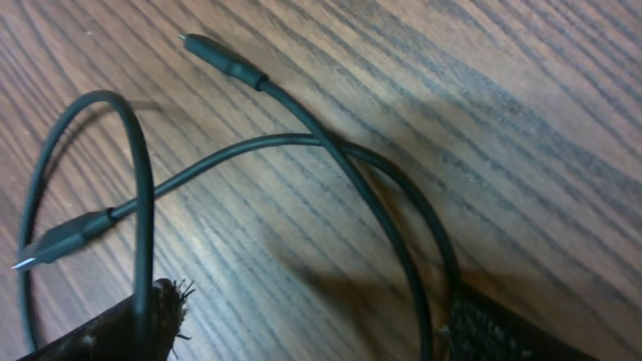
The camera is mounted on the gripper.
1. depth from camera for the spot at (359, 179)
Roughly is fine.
0.11 m
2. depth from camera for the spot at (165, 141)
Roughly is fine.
0.13 m
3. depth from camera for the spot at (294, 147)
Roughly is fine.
0.12 m
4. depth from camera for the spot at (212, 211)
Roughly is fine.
0.13 m
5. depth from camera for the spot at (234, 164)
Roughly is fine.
0.13 m
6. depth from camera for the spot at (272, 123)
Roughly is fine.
0.12 m
